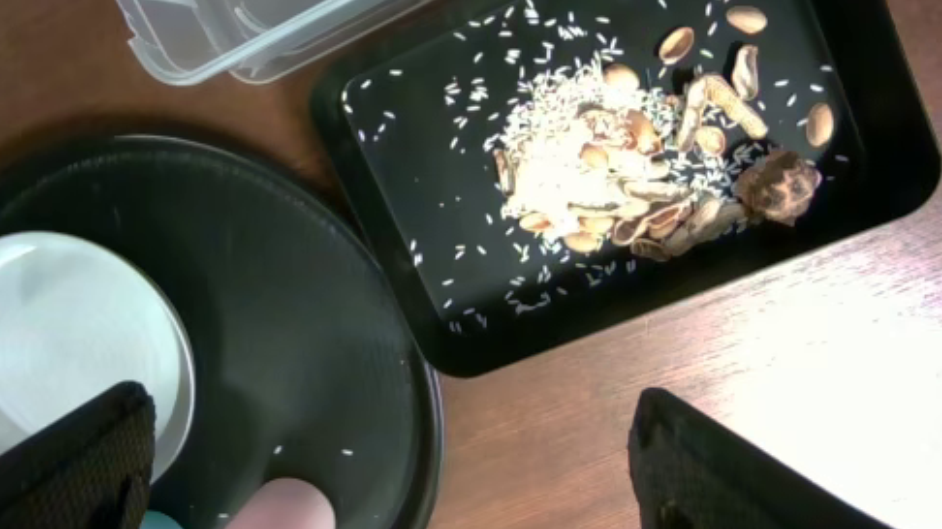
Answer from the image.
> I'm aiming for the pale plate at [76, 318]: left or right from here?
left
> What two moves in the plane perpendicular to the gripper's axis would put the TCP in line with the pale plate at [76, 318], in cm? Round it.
left: 21 centimetres, down: 18 centimetres
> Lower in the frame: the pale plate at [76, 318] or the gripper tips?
the gripper tips
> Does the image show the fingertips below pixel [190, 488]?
no
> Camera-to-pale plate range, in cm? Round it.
41 centimetres
